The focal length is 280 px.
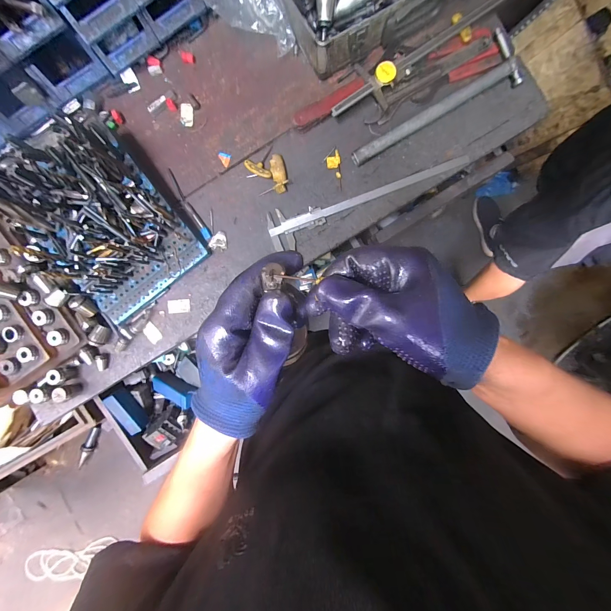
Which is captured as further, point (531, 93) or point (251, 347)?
point (531, 93)

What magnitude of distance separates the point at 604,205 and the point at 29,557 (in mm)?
2487

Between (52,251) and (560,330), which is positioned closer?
(52,251)

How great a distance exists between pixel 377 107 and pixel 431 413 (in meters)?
0.54

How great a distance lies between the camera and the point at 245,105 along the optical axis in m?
0.55

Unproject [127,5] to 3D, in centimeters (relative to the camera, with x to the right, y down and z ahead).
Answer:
(-28.3, -47.9, 44.6)

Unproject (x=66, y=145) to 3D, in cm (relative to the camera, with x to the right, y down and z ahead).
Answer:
(-37.7, -25.3, 44.1)

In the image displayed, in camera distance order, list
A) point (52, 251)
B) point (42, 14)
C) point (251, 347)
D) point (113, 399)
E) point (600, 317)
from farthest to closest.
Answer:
1. point (600, 317)
2. point (113, 399)
3. point (52, 251)
4. point (42, 14)
5. point (251, 347)

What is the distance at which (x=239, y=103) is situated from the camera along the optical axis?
1.795 feet

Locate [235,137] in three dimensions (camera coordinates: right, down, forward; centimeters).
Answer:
(-13.6, -33.0, 54.8)

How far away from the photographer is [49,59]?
0.52m

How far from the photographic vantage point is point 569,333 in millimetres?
1262

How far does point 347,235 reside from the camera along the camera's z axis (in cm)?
54.7

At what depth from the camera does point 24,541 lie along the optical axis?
4.430 ft

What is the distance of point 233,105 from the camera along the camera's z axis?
54.8cm

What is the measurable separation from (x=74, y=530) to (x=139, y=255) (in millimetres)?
1576

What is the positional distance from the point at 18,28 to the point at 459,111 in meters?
0.72

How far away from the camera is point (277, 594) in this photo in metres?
0.17

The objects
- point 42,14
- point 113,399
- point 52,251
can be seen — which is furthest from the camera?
point 113,399

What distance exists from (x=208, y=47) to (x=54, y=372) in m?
0.69

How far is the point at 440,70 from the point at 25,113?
0.77 meters

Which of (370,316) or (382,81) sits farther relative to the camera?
(382,81)

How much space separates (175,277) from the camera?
21.37 inches
